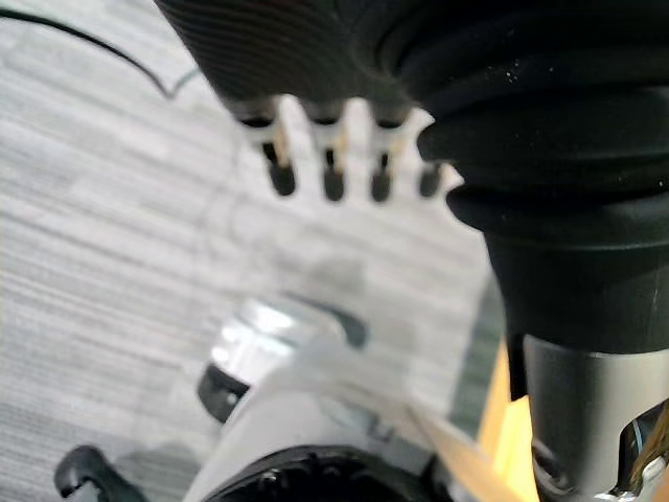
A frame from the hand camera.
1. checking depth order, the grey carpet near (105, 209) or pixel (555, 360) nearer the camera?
Pixel (555, 360)
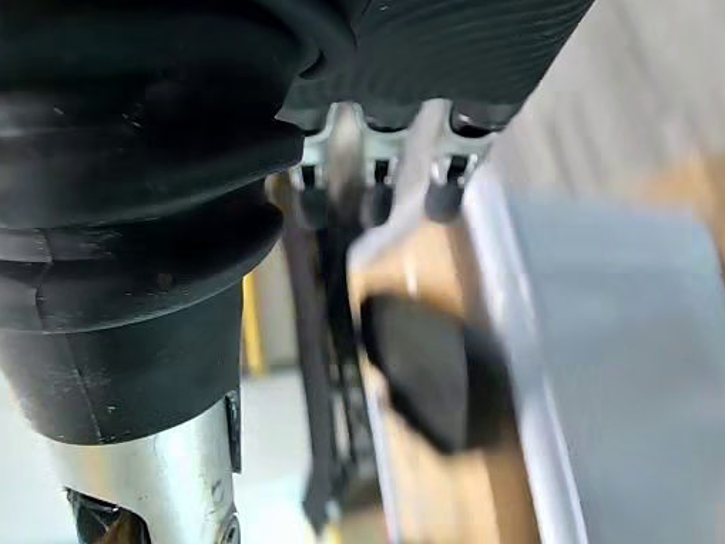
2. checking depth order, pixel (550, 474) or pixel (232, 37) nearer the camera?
Pixel (232, 37)
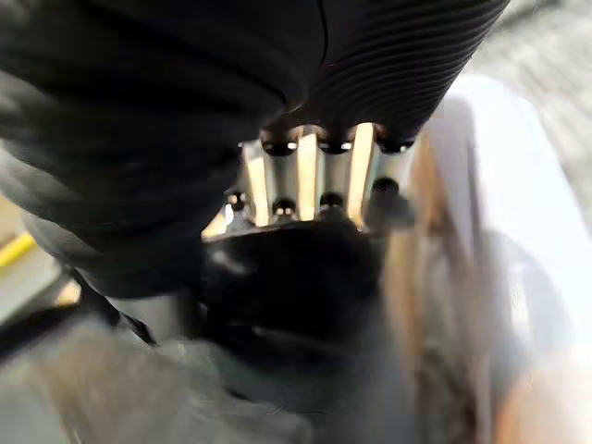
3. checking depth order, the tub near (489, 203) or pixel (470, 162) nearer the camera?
The tub near (489, 203)
